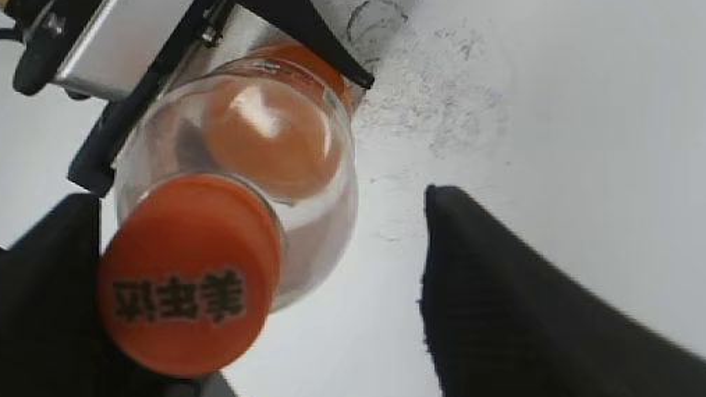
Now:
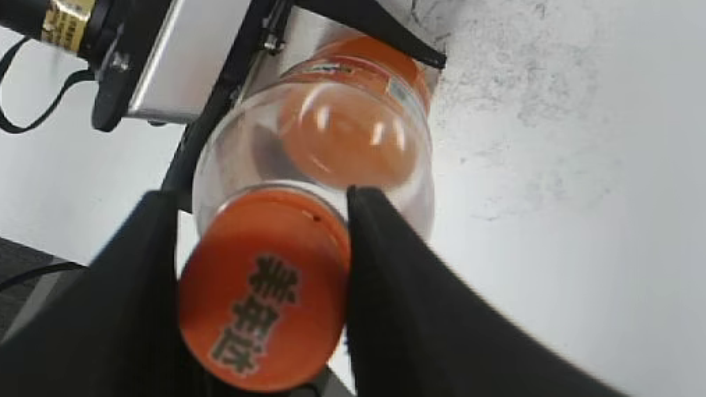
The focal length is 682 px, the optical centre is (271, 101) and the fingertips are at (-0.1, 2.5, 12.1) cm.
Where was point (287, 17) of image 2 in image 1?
[229, 12]
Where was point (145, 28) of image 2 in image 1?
out of view
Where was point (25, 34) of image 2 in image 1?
out of view
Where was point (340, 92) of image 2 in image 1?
[280, 91]
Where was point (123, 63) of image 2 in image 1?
[58, 26]
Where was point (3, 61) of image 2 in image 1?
out of view
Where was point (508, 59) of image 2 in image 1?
[429, 91]
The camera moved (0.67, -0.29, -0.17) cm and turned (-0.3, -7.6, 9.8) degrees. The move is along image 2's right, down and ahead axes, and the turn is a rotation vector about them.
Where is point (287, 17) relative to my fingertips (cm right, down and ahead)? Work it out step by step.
Same point in image 1: (229, 12)
Lens distortion: small
Without the rotation = (229, 12) rotated by (0.3, 7.6, -9.8) degrees = (304, 9)
Parallax in x = 304 − 287 = 17 px
Pixels from centre = 304 − 271 = 33 px
Depth = (focal length × move right − pixels from centre × move ahead) / parallax = (682 × 0.67 − 33 × (-0.17)) / 17 = (456.94 − (-5.61)) / 17 = 462.55 / 17 = 27.2 cm
Right of the camera = (x − centre x) × depth / focal length = (287 − 271) × 27.2 / 682 = 0.6 cm
Down from the camera = (y − centre y) × depth / focal length = (17 − 101) × 27.2 / 682 = -3.4 cm
Offset = (right, down, depth) − fingertips = (0.6, -3.4, 27.2) − (-0.1, 2.5, 12.1) = (0.7, -5.9, 15.1) cm
Is that point where the fingertips would close? no
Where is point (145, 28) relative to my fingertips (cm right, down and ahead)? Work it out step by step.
Same point in image 1: out of view, so can't triangulate
Depth by eye ≈ 20.4 cm
Right of the camera = (x − centre x) × depth / focal length = (145 − 271) × 20.4 / 682 = -3.8 cm
Down from the camera = (y − centre y) × depth / focal length = (28 − 101) × 20.4 / 682 = -2.2 cm
Offset = (right, down, depth) − fingertips = (-3.8, -2.2, 20.4) − (-0.1, 2.5, 12.1) = (-3.7, -4.7, 8.3) cm
Is that point where the fingertips would close? no
